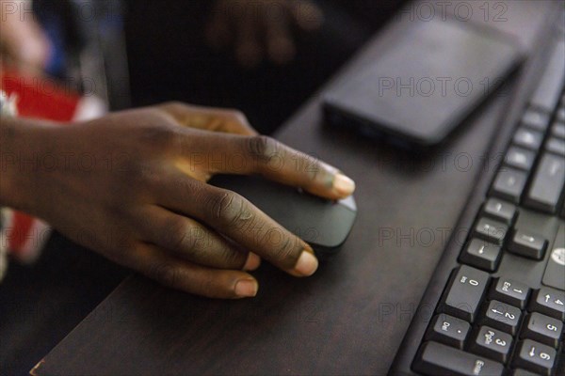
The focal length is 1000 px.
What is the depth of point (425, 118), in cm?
62.0
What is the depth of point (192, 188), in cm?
54.4
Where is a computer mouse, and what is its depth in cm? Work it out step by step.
Position in the image: (297, 211)
Edges: (214, 177), (347, 233)
Span in the image = sqrt((347 - 214)**2 + (233 - 177)**2) = 144 px
Real span ~ 7.9 cm
Depth = focal length * real span / span in the image = 1000 * 7.9 / 144 = 54.9 cm
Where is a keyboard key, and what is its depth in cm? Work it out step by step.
Position in the image: (465, 293)
Edges: (455, 316), (476, 269)
Span in the image = sqrt((476 - 455)**2 + (316 - 269)**2) = 51 px
Real span ~ 2.6 cm
Depth = focal length * real span / span in the image = 1000 * 2.6 / 51 = 51.0 cm
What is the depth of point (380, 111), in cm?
62.4
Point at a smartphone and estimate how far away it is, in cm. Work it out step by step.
Position in the image: (425, 83)
Edges: (330, 124), (515, 41)
Span in the image = sqrt((515 - 330)**2 + (124 - 41)**2) = 203 px
Real span ~ 13.0 cm
Depth = focal length * real span / span in the image = 1000 * 13.0 / 203 = 64.0 cm
